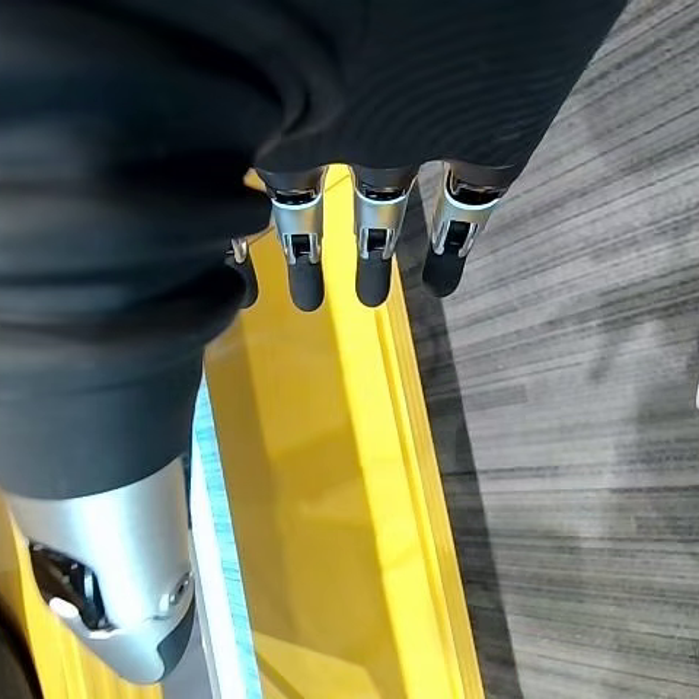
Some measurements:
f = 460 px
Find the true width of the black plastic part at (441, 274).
about 1.4 centimetres
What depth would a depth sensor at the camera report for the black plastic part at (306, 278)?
about 17.8 centimetres
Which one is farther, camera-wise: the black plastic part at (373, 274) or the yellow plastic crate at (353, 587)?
the yellow plastic crate
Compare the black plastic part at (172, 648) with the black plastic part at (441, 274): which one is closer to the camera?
the black plastic part at (172, 648)
